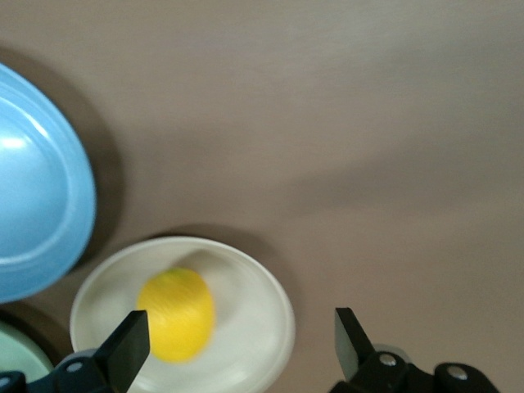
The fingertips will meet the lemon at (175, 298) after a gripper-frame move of 58 mm left, 30 mm down and 84 mm forward.
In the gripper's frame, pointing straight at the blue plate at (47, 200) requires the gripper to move up.
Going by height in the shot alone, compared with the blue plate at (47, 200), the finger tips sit lower.
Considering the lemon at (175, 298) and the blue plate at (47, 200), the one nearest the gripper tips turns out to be the lemon.
